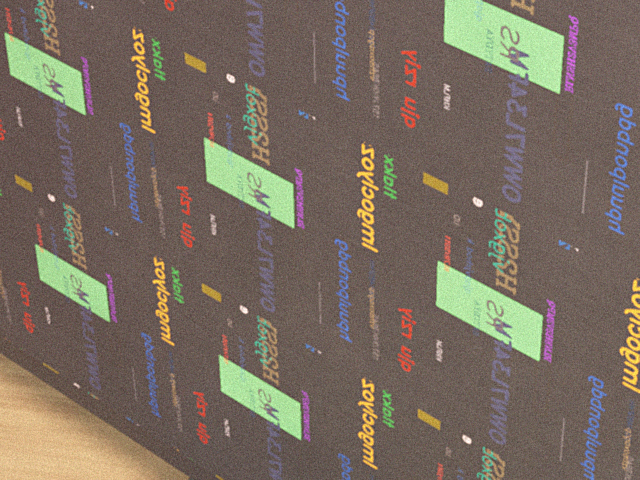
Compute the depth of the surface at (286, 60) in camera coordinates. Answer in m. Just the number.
0.550
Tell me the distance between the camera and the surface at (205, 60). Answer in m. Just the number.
0.576
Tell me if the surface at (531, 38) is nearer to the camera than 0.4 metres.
nope
